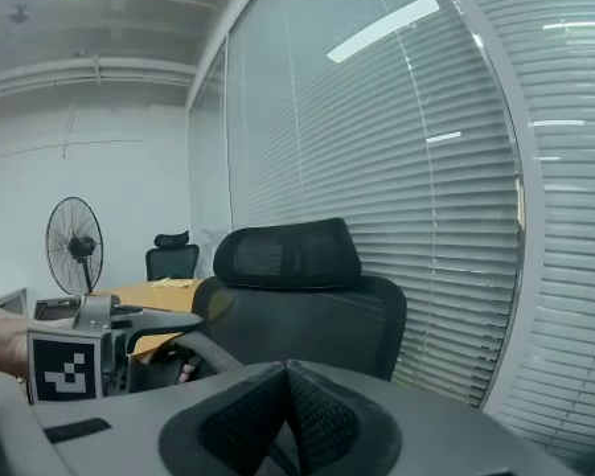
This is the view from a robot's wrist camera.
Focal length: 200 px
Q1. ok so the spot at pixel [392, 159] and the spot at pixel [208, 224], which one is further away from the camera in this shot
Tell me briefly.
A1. The spot at pixel [208, 224] is deeper.

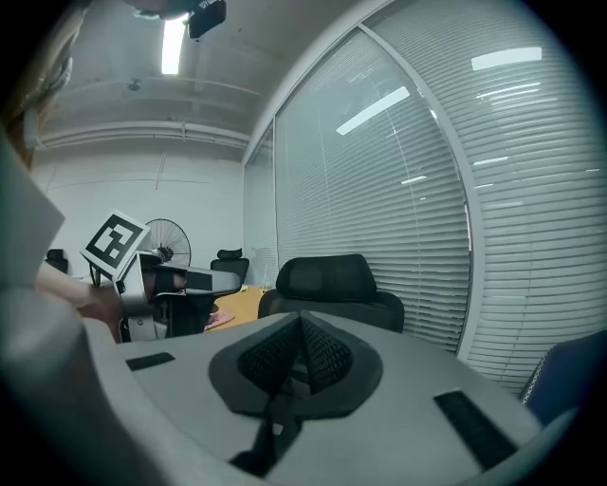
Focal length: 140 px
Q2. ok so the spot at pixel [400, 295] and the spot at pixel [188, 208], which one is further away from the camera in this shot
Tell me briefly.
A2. The spot at pixel [188, 208] is deeper.

